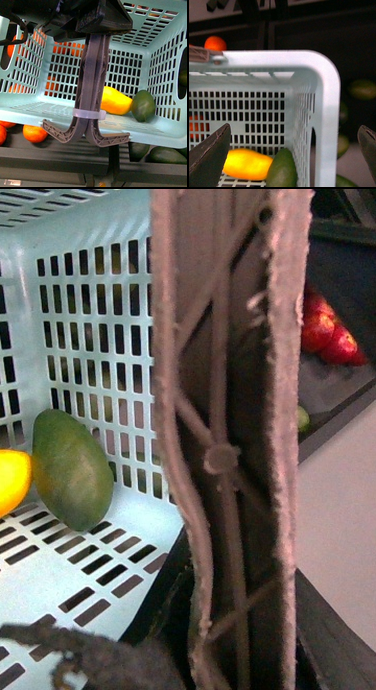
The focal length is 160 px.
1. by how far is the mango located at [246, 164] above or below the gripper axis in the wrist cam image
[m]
Down 0.216 m.
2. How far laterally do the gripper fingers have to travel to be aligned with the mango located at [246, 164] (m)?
Left 0.080 m.
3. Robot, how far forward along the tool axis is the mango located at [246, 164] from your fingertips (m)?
0.131 m.
